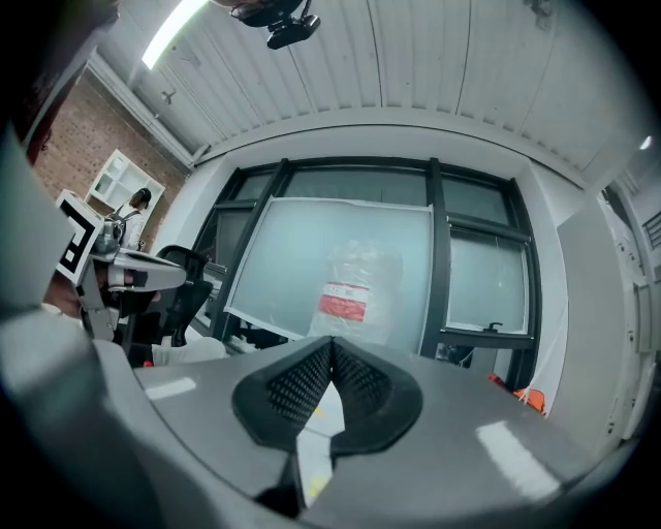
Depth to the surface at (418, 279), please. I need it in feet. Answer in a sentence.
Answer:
Its depth is about 3.3 feet.
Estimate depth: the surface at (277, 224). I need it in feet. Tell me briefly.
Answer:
Roughly 4.7 feet.
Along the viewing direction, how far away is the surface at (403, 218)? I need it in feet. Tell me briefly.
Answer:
3.9 feet, roughly.
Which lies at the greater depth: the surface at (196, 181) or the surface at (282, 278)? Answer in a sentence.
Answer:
That's the surface at (196, 181).
